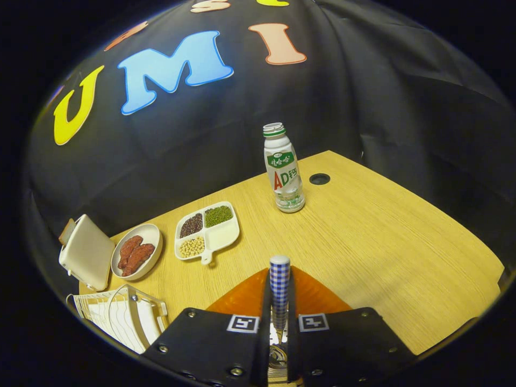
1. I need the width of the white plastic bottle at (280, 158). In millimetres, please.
about 53mm
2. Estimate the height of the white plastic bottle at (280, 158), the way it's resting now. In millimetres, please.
about 186mm
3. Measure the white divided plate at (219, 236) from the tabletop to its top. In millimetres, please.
about 18mm
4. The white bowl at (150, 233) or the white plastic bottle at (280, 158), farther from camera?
the white bowl
